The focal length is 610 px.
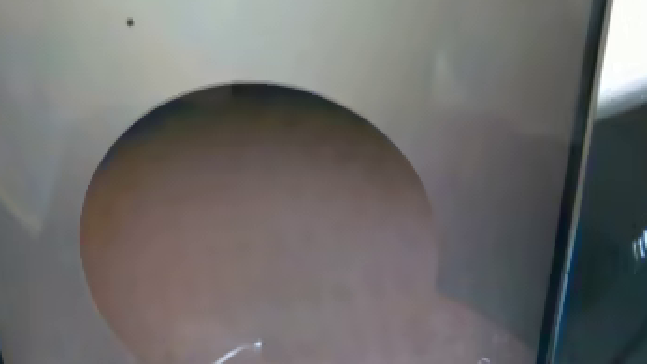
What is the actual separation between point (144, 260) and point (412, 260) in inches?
1.40

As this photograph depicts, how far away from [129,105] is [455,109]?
40 mm

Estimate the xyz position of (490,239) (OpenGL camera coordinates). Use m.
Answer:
(0.021, -0.008, -0.080)

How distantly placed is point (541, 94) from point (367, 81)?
0.81 inches

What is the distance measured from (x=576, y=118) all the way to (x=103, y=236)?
61 mm

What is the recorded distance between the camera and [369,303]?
8.2 centimetres

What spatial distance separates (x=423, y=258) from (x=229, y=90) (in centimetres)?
3.3

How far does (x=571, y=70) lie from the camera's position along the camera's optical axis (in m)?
0.071

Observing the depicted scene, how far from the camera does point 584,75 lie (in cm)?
7.1

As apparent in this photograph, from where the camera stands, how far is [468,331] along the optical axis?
8.3 centimetres

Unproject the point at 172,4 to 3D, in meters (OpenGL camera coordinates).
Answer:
(-0.018, 0.021, -0.071)

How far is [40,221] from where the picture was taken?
0.078 metres

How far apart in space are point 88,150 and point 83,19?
0.053 feet

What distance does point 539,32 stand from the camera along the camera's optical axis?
7.1cm

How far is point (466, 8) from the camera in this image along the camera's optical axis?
7.1cm

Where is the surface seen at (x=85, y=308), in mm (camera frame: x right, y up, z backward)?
(-33, -18, -82)

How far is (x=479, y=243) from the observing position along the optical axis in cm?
8.0

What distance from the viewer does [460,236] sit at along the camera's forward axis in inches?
3.14
